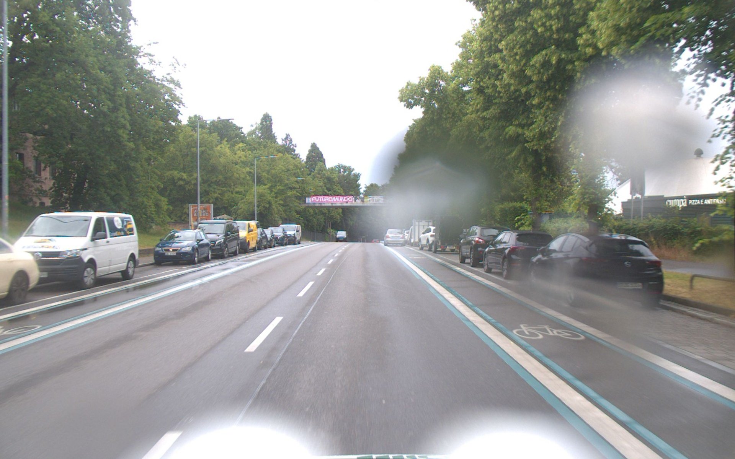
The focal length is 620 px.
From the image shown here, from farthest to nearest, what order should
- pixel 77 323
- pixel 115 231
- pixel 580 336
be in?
1. pixel 115 231
2. pixel 77 323
3. pixel 580 336

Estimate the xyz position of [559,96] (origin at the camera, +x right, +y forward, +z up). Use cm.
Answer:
(585, 1938, 386)

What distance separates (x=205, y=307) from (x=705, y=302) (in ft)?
31.1

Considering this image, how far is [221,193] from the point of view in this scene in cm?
7937

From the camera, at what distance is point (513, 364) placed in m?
6.91

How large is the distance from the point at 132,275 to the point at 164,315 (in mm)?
9057

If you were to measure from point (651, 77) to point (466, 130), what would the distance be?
15.0m

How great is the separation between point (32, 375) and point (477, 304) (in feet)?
26.2

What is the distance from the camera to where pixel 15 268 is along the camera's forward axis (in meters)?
12.7

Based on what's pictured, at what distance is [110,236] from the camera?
17456mm

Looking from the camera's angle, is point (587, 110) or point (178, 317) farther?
point (587, 110)

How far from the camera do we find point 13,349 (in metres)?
7.94

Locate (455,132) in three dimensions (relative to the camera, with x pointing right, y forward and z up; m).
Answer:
(4.43, 33.52, 4.80)

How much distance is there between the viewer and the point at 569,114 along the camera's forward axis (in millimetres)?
20693

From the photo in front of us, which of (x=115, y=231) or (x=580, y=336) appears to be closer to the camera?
(x=580, y=336)

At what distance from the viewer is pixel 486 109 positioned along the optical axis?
28658mm

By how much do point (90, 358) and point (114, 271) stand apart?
36.6 feet

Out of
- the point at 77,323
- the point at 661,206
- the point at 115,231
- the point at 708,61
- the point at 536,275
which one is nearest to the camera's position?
the point at 77,323

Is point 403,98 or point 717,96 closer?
point 717,96

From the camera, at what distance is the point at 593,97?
20.0m

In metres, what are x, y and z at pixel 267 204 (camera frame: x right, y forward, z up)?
(-12.71, 74.04, 2.50)

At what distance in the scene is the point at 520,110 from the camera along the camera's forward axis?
2725 centimetres

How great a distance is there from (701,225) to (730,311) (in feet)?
42.2
